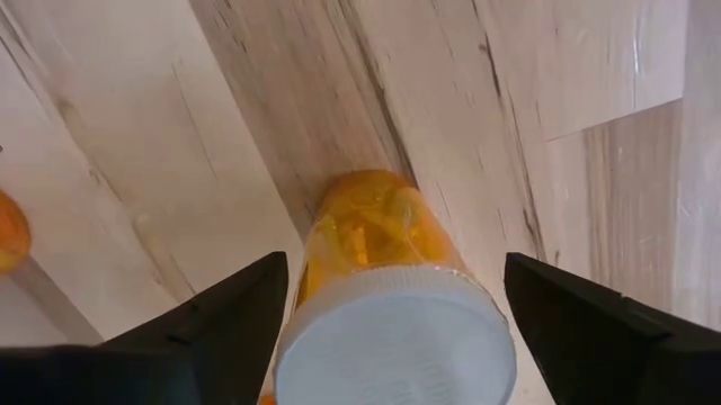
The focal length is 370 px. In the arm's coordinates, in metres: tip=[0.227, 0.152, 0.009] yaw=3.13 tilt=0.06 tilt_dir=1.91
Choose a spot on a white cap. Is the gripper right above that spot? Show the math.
White cap: pixel (397, 339)
Spot straight below the gripper: (402, 266)
Gap right in the image ≈ -0.006 m
Gap up in the image ≈ 0.015 m, after correcting for the viewing angle (in raw pixels, the point is below the landing spot)
Image right, in the arm's axes = (cos(yaw), sin(yaw)) = (cos(3.13), sin(3.13)) = (-1.000, 0.012)
Image up, in the arm's axes = (-sin(yaw), cos(yaw)) = (-0.012, -1.000)
Move = gap right · image right + gap up · image up = -0.006 · (-1.000, 0.012) + 0.015 · (-0.012, -1.000) = (0.006, -0.015) m
Goal = tip + move = (0.227, 0.152) + (0.006, -0.015) = (0.233, 0.137) m
Distance to move = √(0.006² + (-0.015)²) = 0.016 m
Lined up (within 0.02 m)? 0.016 < 0.02, so yes
